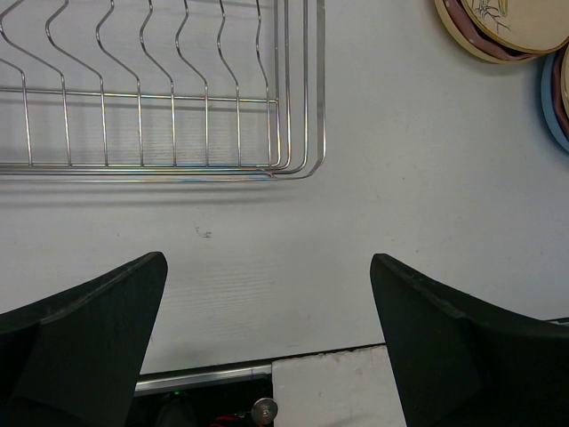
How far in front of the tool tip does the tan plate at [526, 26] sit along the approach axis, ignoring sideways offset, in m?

0.335 meters

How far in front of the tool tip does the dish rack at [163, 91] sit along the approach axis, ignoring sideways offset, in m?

0.226 meters

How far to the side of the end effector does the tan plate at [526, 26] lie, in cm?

28.2 centimeters right

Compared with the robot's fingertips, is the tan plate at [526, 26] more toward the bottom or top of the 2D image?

top

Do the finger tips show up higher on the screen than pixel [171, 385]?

yes

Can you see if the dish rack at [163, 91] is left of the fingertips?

yes

